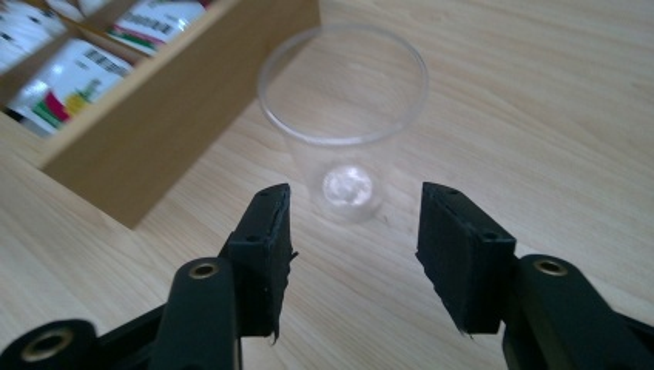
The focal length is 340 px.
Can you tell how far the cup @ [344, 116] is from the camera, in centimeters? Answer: Looks like 25.0 cm.
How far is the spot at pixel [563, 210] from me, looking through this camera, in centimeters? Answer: Depth: 20.0 cm.
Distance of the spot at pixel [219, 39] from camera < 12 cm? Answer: no
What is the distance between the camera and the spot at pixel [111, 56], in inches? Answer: The camera is 8.0 in from the spot at pixel [111, 56].
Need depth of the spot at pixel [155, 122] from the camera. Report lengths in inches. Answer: Estimated at 7.7 in.
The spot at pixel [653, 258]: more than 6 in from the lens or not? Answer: yes
